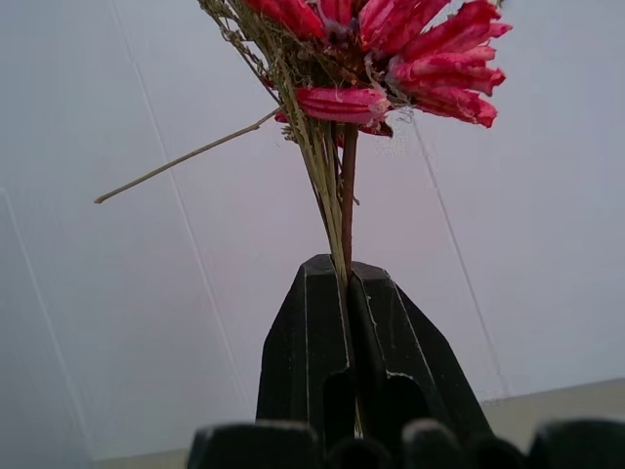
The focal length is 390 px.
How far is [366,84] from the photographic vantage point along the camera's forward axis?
0.091 m

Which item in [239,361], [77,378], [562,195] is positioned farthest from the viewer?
[77,378]

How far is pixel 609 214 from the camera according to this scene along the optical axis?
472mm

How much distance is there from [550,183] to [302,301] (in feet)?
1.713

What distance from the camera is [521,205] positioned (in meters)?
0.500

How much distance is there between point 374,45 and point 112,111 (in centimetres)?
67.1

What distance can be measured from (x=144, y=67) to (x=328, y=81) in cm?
62.9

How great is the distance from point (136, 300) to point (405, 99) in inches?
27.95

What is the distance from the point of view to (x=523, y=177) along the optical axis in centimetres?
49.6

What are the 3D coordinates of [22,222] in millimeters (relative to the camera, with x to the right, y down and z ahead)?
(-561, -22, 747)

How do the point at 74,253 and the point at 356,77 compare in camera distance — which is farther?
the point at 74,253

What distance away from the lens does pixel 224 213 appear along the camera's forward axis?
2.041 ft

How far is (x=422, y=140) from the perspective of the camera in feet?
1.726

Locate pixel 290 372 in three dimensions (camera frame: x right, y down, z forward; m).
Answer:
(-0.003, 0.022, 0.061)

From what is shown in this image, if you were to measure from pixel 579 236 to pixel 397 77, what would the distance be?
0.508 metres

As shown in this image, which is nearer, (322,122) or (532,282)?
(322,122)

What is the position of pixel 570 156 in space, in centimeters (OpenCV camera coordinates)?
(32.8, -9.6, 47.8)

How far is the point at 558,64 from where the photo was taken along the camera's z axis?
471 millimetres

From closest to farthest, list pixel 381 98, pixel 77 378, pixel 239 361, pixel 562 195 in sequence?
pixel 381 98
pixel 562 195
pixel 239 361
pixel 77 378

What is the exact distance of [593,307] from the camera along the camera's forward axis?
484mm

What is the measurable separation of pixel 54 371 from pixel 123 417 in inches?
7.26

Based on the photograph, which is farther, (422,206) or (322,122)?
(422,206)

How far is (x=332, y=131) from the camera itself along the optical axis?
94 millimetres
